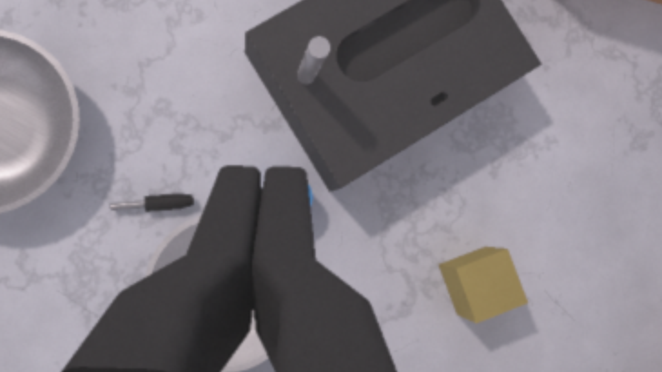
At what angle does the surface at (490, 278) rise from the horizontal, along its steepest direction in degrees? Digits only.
0
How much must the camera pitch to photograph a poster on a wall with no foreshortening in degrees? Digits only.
81
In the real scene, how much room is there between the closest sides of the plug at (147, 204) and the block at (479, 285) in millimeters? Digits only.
136
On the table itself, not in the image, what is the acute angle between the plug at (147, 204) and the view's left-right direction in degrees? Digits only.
5
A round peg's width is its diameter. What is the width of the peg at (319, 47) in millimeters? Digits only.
9
